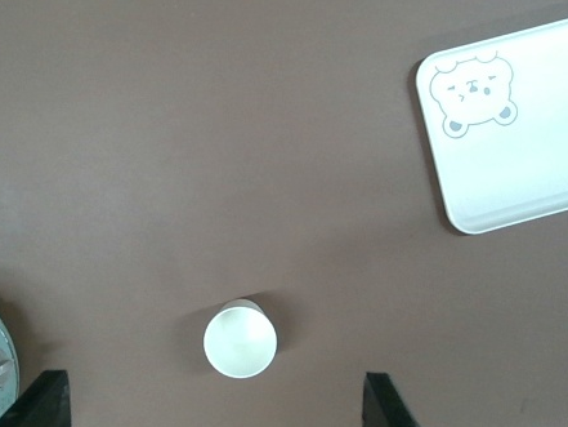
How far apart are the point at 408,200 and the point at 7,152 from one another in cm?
49.0

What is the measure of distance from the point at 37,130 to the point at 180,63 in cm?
19.0

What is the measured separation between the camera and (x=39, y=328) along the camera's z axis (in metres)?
0.592

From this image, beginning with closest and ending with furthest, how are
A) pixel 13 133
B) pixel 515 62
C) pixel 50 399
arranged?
pixel 50 399, pixel 13 133, pixel 515 62

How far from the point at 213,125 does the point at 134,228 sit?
0.157 metres

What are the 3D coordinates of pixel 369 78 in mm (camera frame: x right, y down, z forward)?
(101, -163, 607)

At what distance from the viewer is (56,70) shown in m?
0.577

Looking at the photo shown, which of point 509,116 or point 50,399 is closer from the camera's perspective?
point 50,399

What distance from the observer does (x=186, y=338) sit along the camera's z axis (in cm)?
60.7

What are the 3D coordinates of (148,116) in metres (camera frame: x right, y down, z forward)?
(-0.163, -0.116, 0.589)

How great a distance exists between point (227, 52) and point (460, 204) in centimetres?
33.5

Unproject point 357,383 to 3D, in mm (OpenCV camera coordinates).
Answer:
(90, 210, 626)

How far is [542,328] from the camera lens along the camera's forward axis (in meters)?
0.641

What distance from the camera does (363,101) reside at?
0.608m

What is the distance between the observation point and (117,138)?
587 mm

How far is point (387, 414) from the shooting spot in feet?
0.414

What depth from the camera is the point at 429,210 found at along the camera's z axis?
0.622 m

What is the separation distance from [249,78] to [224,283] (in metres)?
0.249

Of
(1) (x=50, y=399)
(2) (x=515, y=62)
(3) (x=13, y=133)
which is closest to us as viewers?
(1) (x=50, y=399)

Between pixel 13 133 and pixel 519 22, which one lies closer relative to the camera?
pixel 13 133

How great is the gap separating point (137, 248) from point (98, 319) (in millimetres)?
100

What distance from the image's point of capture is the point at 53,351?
59.5cm

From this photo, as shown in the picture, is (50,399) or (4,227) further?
(4,227)
